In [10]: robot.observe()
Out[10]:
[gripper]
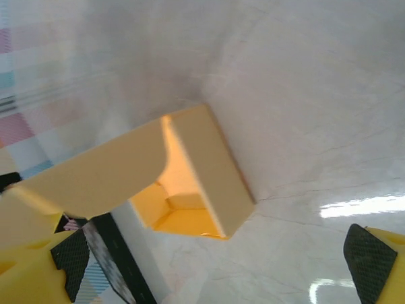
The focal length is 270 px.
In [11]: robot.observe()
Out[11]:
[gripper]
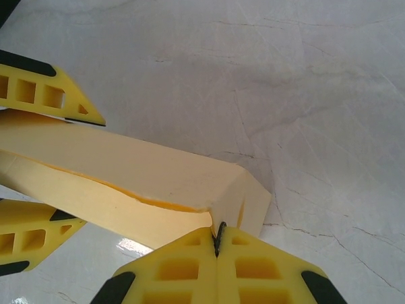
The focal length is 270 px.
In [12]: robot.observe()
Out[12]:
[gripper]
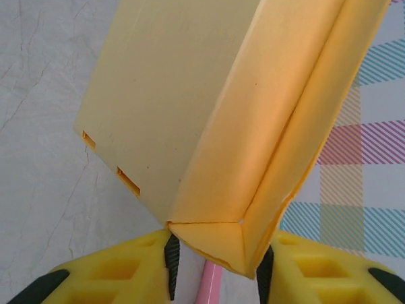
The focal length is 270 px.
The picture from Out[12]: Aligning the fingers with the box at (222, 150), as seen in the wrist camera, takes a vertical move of 3.3 cm up.
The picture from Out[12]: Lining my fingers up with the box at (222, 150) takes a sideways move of 0.2 cm to the right.
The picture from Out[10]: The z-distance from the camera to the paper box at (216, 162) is 21.5 cm.
